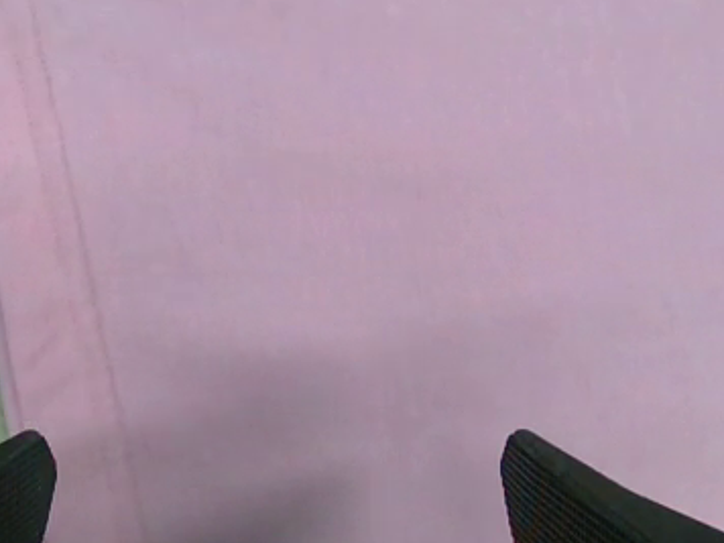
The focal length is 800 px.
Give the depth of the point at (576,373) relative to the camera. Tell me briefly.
About 0.221 m.
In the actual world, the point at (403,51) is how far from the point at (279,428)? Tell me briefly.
Roughly 0.108 m.
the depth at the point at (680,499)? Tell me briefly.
Roughly 0.221 m from the viewpoint.
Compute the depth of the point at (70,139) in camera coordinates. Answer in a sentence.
That's 0.199 m.
